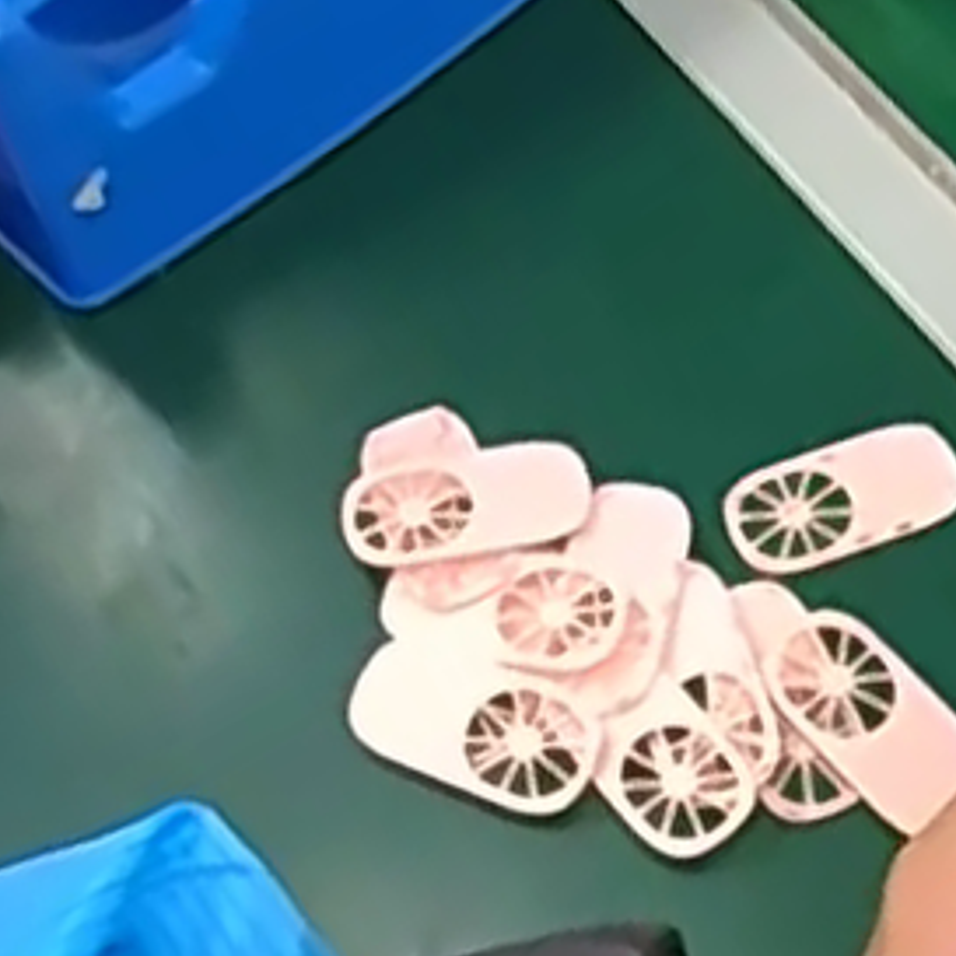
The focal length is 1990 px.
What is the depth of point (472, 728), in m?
0.442
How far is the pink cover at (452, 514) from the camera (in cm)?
47.8
